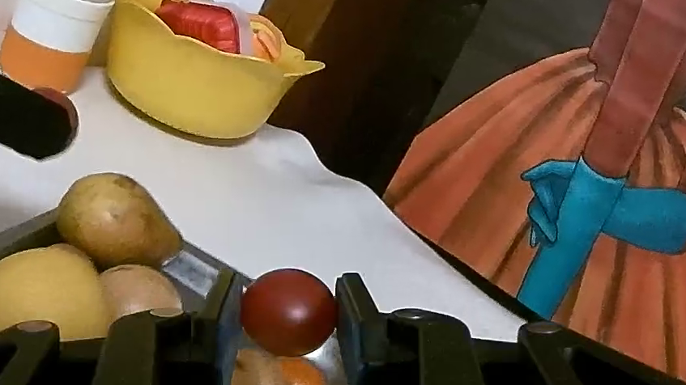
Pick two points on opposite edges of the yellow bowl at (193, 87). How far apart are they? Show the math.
Actual span ≈ 16.3 cm
Edges: (107, 51), (278, 102)
Span in the image = √((278 - 107)² + (102 - 51)²) = 178 px
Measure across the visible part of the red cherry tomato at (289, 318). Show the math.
Actual span ≈ 2.1 cm
Edges: (289, 269), (289, 355)
Span in the image = 355 - 269 = 86 px
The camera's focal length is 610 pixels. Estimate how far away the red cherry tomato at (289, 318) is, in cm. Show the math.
Depth = focal length × actual span / span in the image = 610 × 2.1 / 86 = 14.9 cm
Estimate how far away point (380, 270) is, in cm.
49.3
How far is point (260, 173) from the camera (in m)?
0.561
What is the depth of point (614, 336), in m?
0.733
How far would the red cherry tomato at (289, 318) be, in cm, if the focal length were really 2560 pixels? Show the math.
Depth = focal length × actual span / span in the image = 2560 × 2.1 / 86 = 62.5 cm
